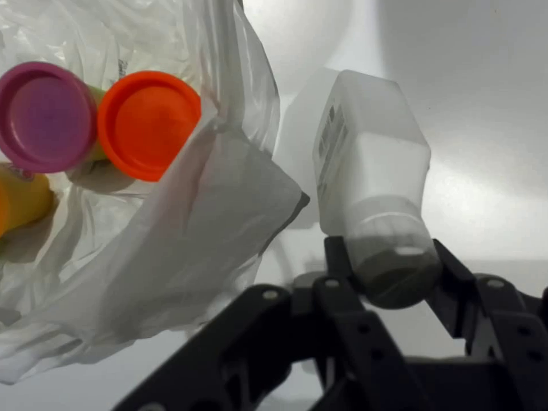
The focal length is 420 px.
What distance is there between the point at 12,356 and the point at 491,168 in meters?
0.275

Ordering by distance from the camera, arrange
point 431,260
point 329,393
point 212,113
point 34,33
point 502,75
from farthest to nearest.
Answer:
point 34,33, point 502,75, point 212,113, point 431,260, point 329,393

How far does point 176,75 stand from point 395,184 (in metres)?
0.145

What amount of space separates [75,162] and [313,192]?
0.412 feet

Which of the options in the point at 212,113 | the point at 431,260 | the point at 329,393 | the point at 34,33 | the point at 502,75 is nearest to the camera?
the point at 329,393

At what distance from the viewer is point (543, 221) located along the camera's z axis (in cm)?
23.7

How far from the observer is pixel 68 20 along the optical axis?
244 mm

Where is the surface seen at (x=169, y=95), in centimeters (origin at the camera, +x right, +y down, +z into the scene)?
(-4.8, -5.2, 20.1)

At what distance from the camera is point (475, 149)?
0.771ft

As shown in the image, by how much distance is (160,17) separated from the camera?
0.775 ft

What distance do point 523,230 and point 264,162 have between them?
16.2 centimetres

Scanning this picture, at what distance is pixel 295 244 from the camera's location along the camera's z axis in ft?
0.845

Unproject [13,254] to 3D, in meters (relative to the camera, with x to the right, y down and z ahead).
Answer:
(-0.156, 0.030, 0.266)

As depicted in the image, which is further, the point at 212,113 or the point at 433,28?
the point at 433,28

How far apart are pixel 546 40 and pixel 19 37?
0.963 ft

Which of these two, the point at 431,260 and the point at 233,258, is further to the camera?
the point at 233,258

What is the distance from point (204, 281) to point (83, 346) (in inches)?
2.73

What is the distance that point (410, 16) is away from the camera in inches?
8.92

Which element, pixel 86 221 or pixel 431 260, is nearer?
pixel 431 260

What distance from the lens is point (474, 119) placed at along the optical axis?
23.2 cm

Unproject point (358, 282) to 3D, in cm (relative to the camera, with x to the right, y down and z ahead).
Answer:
(2.9, 2.7, 14.1)

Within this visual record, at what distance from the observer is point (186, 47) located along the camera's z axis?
235 mm

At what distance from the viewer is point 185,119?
0.663 ft
